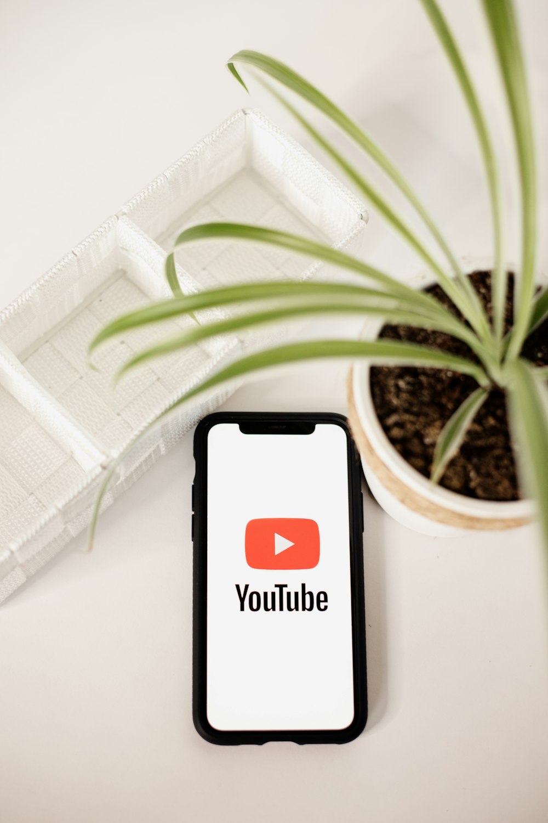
[INFO] distance camera to the smartphone: 512 mm
[INFO] distance camera to the white ceramic pot: 391 mm
[INFO] distance camera to the black phone case: 506 mm
[INFO] distance camera to the pot rim: 392 mm
